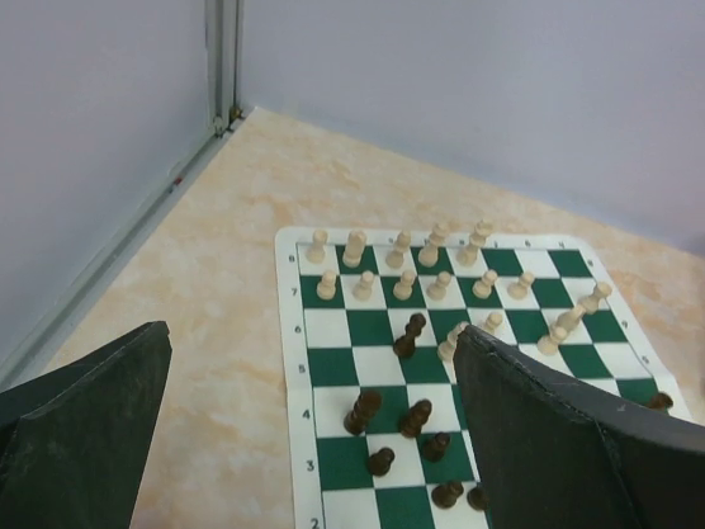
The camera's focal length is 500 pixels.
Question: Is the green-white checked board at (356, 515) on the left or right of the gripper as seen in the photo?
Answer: right

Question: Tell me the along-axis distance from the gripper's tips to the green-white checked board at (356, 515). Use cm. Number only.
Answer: 0.7

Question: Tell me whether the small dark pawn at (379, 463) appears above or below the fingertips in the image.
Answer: Below.

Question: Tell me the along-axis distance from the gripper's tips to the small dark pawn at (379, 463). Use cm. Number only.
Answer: 3.5

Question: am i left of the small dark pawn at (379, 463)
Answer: Yes.

